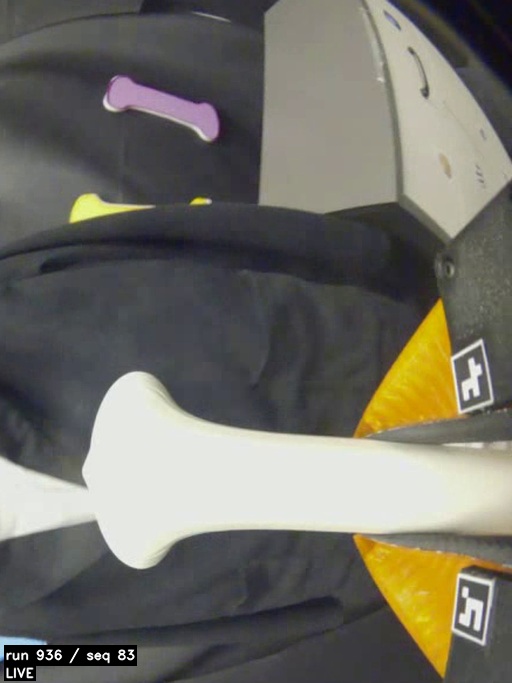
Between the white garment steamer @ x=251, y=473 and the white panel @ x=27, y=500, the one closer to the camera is the white garment steamer.
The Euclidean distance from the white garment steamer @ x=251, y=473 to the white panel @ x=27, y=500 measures 10.5 in.
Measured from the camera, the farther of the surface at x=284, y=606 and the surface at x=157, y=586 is the surface at x=284, y=606.
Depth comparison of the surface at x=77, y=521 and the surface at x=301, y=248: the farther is the surface at x=301, y=248.
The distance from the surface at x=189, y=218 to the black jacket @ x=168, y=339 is 5.0 in.
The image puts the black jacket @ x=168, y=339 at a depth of 12.2 in.
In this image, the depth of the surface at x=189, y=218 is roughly 13.8 in.
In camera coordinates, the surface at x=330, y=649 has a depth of 30.4 in.
